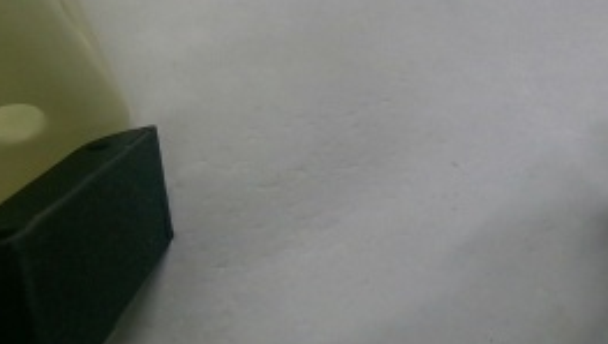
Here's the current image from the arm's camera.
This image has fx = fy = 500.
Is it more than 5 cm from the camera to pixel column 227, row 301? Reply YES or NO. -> YES.
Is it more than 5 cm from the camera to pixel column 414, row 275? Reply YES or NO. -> YES.
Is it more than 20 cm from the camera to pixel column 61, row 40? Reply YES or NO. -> NO.
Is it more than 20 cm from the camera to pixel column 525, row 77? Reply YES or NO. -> NO.
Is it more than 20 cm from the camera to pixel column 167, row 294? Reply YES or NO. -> NO.
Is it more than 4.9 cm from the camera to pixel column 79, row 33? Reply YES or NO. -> YES.
